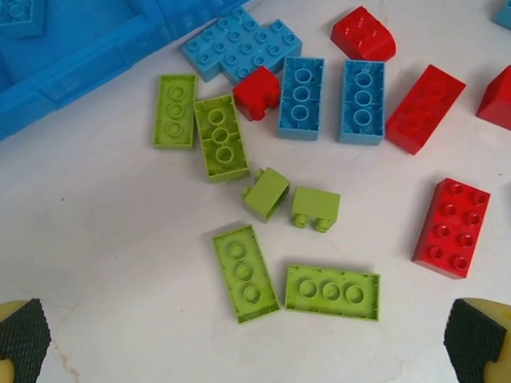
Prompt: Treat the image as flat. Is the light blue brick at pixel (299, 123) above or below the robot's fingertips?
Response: Above

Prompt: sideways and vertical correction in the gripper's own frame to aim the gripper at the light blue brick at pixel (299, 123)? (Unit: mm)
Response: Right by 45 mm; down by 31 mm

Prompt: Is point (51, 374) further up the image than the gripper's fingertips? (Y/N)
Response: N

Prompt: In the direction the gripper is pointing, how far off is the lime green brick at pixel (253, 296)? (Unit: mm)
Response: 150 mm

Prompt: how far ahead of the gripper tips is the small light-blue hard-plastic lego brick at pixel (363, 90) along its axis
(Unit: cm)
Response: 24.0 cm

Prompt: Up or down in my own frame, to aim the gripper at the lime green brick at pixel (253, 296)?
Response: Down

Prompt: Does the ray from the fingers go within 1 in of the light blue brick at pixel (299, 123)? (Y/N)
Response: N

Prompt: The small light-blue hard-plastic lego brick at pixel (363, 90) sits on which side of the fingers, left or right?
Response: Right

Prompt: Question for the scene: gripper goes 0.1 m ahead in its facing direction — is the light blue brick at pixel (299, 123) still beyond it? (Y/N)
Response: Y

